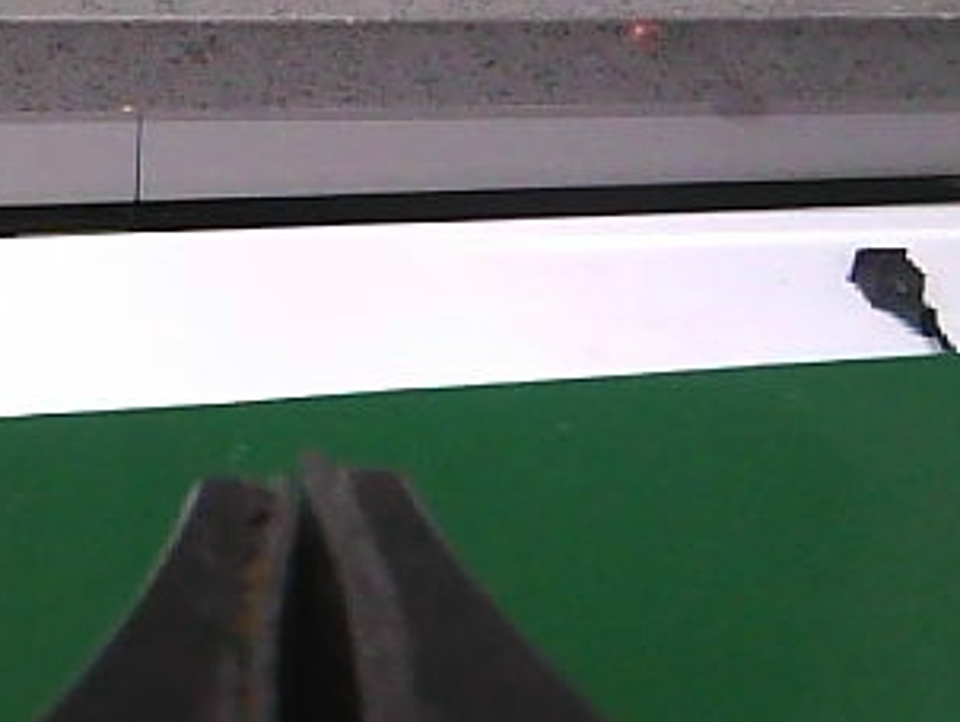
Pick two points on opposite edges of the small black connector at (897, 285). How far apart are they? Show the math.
Actual size ~ 4.9 cm
Edge pixels: (860, 248), (946, 334)
Size in the image = sqrt((946 - 860)**2 + (334 - 248)**2) = 122 px
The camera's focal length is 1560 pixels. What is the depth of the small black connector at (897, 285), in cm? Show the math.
Depth = focal length * actual size / size in the image = 1560 * 4.9 / 122 = 62.7 cm
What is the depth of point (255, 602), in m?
0.090
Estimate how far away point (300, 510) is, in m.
0.105
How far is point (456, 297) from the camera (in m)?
0.601
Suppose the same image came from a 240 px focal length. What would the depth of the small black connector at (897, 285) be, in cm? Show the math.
Depth = focal length * actual size / size in the image = 240 * 4.9 / 122 = 9.6 cm
